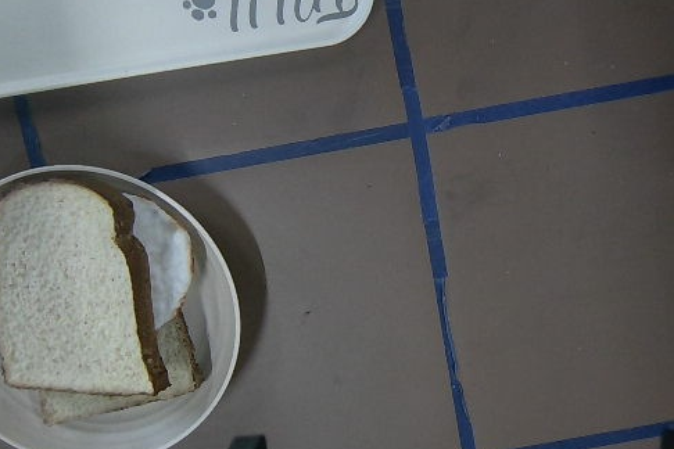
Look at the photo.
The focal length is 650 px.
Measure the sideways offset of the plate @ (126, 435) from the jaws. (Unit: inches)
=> Left 8.1 in
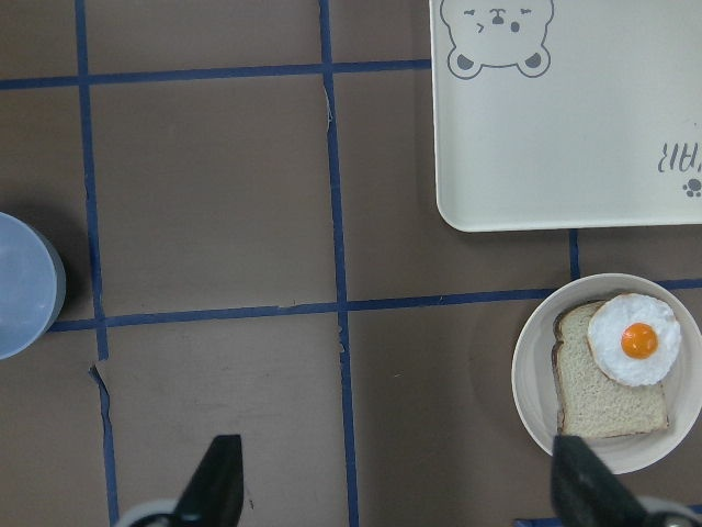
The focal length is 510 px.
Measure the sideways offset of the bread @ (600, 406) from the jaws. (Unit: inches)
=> Right 9.1 in
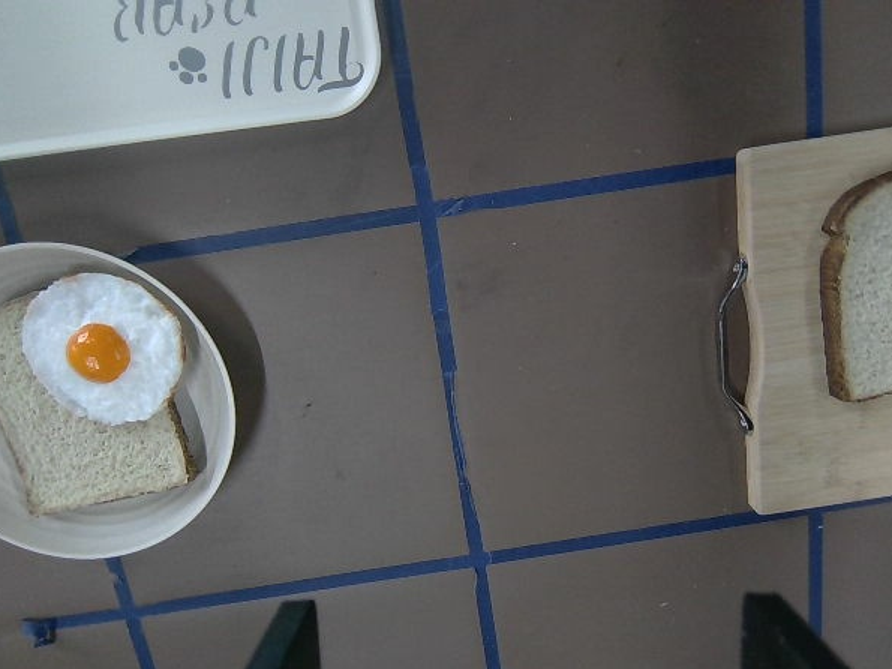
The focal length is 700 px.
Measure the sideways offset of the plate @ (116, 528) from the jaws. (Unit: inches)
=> Left 9.6 in
